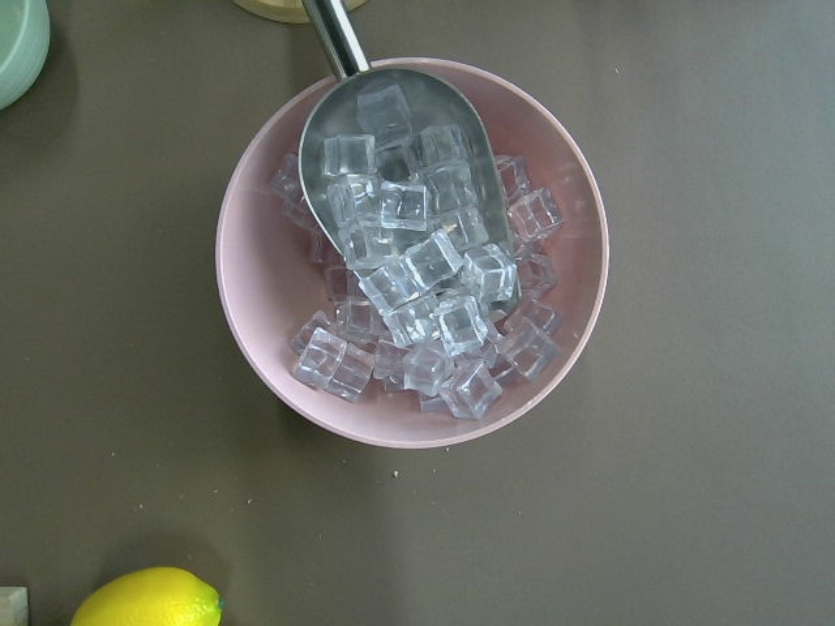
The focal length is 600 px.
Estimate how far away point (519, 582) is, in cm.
39.1
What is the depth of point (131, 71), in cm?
41.9
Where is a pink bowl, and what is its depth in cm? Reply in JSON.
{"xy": [252, 334], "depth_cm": 31.8}
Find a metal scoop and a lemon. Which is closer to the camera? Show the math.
Metal scoop: pixel (326, 123), depth ≈ 30.9 cm
Lemon: pixel (148, 597), depth ≈ 35.3 cm
Depths: 30.9 < 35.3
Closer: metal scoop
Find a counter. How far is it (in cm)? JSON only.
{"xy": [705, 523], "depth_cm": 38.9}
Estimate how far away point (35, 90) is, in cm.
42.0
